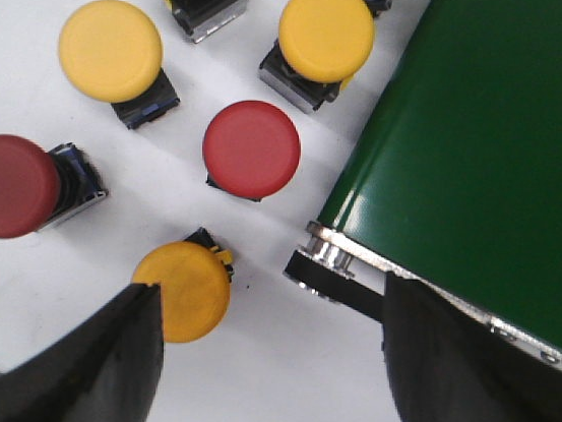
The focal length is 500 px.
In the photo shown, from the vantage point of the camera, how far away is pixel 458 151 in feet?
0.680

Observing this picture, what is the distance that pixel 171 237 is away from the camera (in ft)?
0.868

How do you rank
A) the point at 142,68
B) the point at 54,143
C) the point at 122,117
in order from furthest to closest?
the point at 54,143 > the point at 122,117 > the point at 142,68

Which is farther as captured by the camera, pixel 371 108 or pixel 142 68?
pixel 371 108

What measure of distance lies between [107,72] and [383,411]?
0.224 meters

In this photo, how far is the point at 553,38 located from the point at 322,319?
6.81 inches

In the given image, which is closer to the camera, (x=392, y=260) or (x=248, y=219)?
(x=392, y=260)

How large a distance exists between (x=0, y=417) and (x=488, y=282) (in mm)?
190

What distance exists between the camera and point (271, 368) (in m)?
0.273

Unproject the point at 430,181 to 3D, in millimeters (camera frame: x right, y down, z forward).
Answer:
(61, -12, 206)

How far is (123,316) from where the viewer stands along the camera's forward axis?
97 millimetres

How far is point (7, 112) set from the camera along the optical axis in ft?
0.832

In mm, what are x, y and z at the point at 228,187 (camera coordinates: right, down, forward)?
(-21, -9, 194)

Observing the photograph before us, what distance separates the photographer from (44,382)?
73 millimetres

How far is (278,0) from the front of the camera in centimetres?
26.9

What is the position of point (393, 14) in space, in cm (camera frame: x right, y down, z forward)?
(6.1, -10.7, 27.1)

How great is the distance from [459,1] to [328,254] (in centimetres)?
11.8

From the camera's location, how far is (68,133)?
0.257 m

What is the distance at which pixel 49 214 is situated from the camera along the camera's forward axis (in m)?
0.189

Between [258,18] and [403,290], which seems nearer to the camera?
[403,290]

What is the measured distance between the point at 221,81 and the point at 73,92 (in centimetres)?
7.6

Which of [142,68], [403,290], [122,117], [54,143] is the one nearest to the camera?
[403,290]

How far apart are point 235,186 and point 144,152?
90 mm
